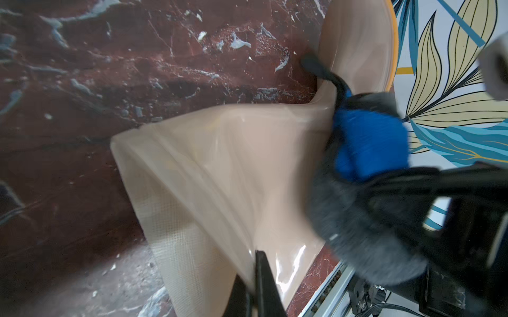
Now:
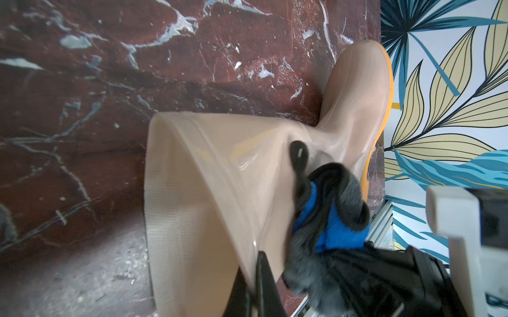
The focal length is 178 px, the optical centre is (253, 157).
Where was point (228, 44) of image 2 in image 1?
[187, 12]
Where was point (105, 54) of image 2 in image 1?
[20, 31]
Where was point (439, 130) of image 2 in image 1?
[462, 90]
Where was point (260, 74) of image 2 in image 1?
[233, 45]
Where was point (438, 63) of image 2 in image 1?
[455, 10]
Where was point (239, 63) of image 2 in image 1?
[203, 32]
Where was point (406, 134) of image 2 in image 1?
[423, 101]
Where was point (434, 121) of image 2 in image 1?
[456, 80]
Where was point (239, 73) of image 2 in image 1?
[204, 45]
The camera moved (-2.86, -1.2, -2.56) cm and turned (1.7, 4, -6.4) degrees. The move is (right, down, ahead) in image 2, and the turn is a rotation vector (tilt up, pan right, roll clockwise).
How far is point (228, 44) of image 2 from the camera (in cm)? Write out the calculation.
Match in image 1: (187, 12)
Lens distortion: small, but non-square pixels can throw off triangulation
Estimated depth ≈ 17.3 cm
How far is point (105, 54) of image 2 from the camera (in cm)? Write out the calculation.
Match in image 1: (20, 31)
Lens distortion: small, but non-square pixels can throw off triangulation
Estimated depth ≈ 11.4 cm
